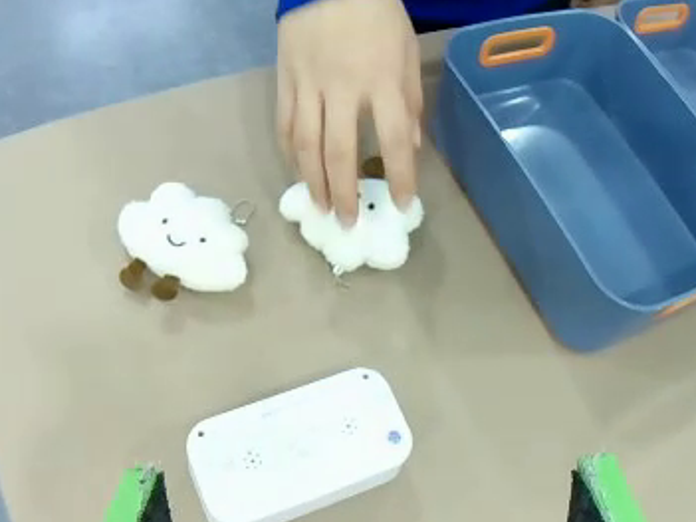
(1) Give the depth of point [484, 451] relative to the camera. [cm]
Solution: 49 cm.
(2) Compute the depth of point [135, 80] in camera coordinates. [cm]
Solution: 175 cm.
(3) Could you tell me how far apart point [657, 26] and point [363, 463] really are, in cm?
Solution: 56 cm.
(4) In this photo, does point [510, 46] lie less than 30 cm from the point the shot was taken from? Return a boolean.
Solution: False
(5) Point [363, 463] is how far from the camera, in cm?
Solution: 43 cm.
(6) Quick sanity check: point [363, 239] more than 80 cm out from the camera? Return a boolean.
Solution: False
